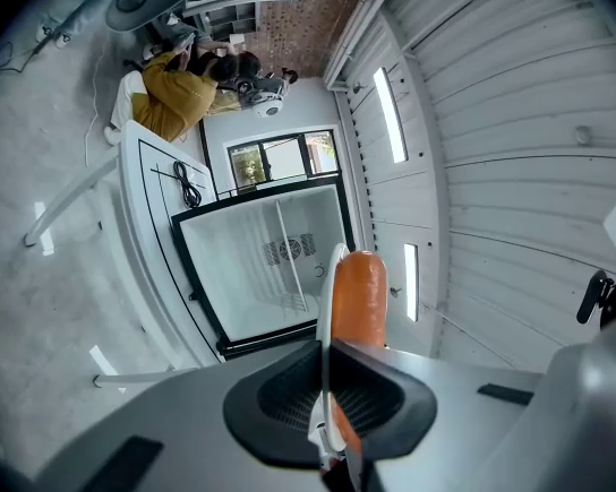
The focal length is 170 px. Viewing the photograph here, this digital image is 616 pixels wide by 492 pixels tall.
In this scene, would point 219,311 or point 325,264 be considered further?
point 325,264

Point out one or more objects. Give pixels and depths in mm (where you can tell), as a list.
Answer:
- plate (328, 291)
- food (358, 299): 113 mm

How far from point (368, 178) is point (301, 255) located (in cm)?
297.8

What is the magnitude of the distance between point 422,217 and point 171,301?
249.2cm

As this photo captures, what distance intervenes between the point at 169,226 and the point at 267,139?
10.909ft

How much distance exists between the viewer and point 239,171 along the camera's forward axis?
308.1cm

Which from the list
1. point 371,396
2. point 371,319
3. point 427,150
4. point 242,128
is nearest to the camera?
point 371,396

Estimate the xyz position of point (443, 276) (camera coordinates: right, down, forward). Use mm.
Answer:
(1613, 350, 1674)

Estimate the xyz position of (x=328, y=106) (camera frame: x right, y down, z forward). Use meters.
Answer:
(0.371, -2.812, 2.925)

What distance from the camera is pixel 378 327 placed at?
0.360 feet

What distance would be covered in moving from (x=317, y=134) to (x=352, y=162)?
96.8 centimetres

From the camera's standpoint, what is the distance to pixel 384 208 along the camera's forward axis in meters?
2.801

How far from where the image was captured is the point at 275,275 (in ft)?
2.148

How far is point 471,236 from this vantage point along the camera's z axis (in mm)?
1308

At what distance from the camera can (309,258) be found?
2.181 feet

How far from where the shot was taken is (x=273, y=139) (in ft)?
10.062

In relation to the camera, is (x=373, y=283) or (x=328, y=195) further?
(x=328, y=195)

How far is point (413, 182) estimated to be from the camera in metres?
1.957
